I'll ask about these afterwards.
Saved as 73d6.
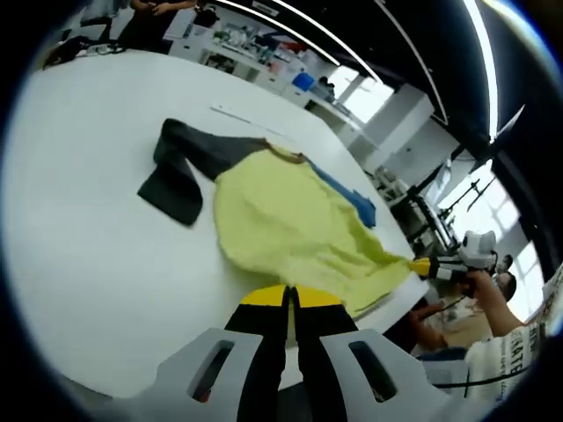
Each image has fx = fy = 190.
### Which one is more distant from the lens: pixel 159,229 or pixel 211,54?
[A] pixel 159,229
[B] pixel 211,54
[B]

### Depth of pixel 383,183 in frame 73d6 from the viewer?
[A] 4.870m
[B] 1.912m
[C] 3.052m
[C]

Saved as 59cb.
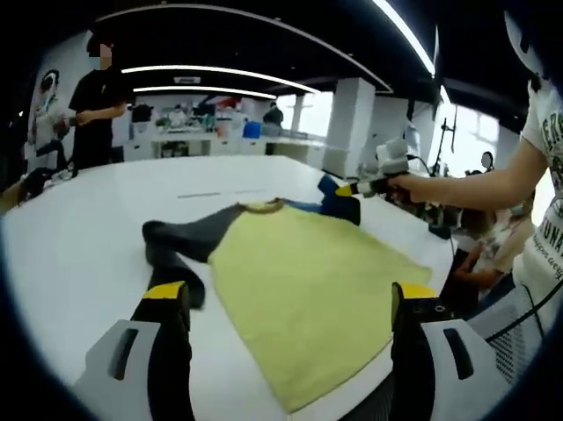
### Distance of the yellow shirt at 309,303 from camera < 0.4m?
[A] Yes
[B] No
[A]

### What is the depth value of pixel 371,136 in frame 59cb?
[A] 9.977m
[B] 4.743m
[B]

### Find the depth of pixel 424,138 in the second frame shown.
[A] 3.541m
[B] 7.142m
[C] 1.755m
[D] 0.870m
[A]

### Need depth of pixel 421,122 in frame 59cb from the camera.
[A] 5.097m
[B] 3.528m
[B]

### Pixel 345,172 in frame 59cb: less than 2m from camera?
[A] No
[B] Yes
[A]

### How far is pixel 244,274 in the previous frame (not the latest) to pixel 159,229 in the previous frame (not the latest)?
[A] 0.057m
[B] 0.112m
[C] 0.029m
[B]

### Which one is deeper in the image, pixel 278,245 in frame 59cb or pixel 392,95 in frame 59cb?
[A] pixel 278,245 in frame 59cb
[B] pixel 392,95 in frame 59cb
[B]

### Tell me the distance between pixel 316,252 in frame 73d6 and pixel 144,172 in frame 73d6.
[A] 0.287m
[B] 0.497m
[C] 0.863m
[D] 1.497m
[A]

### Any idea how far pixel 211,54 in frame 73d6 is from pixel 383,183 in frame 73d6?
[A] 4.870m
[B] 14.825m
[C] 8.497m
[A]

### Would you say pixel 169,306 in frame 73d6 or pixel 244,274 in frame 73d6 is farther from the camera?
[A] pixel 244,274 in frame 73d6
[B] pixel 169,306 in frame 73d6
[A]

